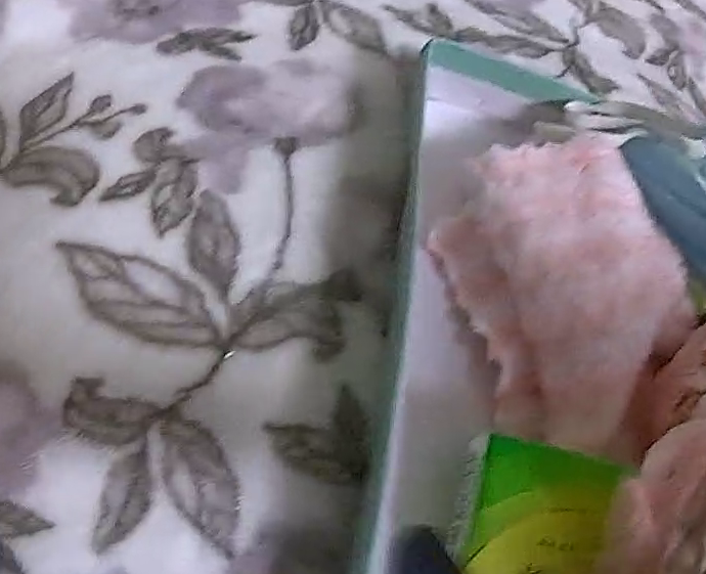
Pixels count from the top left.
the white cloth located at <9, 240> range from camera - 17.9cm.
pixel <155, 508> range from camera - 15.6cm.
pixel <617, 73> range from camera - 29.8cm.
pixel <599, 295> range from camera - 16.6cm.
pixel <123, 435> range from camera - 16.2cm.
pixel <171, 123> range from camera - 21.3cm.
